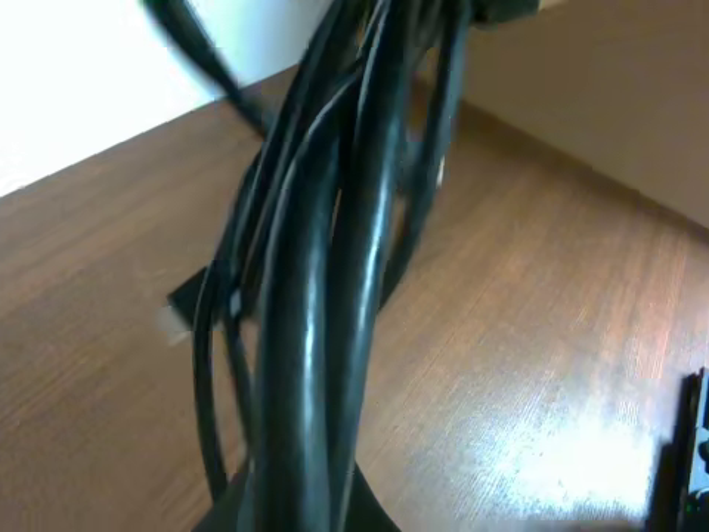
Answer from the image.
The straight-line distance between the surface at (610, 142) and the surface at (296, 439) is 94.4 cm.
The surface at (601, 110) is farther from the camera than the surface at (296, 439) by 78.3 cm.
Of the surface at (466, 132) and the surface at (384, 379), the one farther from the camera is the surface at (466, 132).
